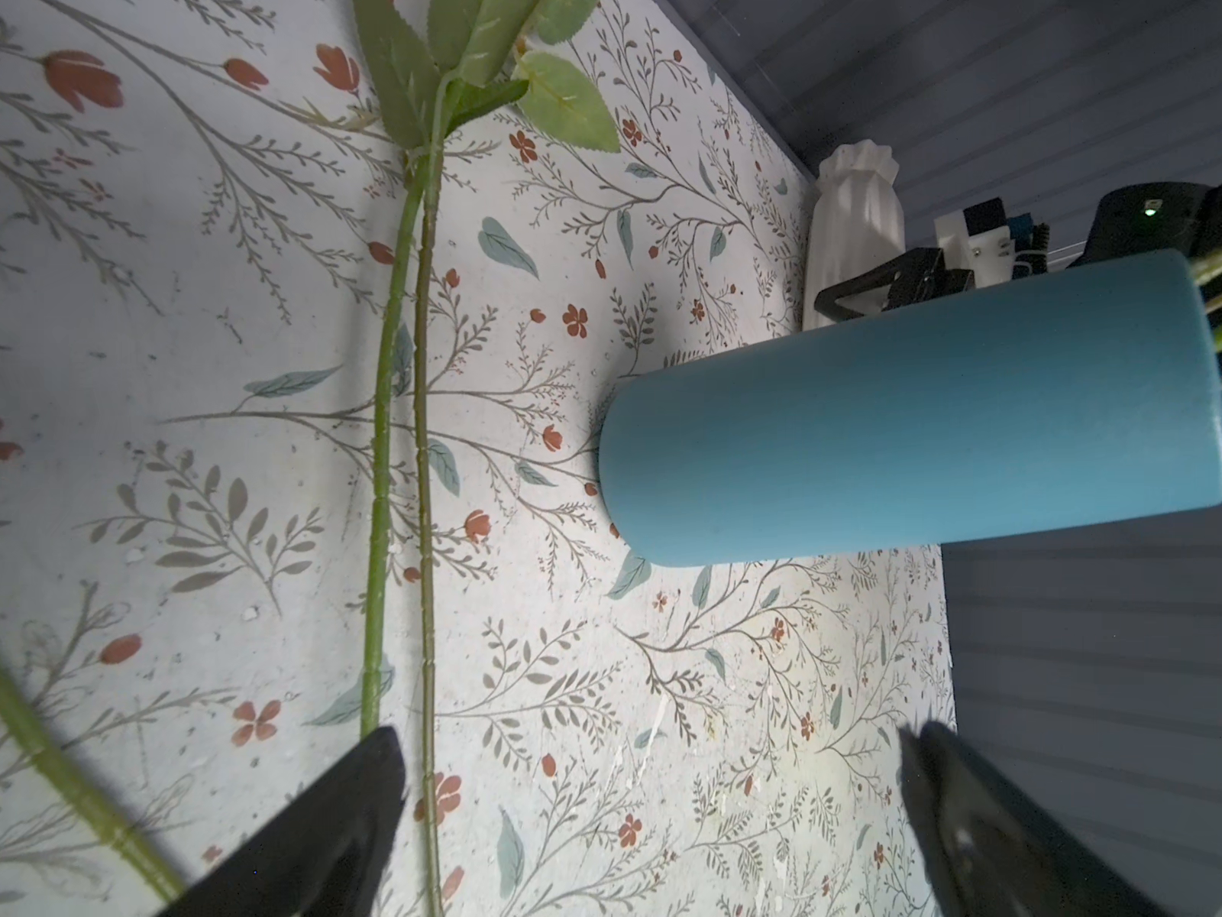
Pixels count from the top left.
<question>Any idea how wide the broad leaf at (566, 109) is, in centimetres? Roughly is fine. Return JSON.</question>
<answer>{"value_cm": 3}</answer>
<question>Give me the range from the camera to the broad leaf at (566, 109). (in centimetres) Roughly is fine. Return JSON.</question>
<answer>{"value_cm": 23}</answer>
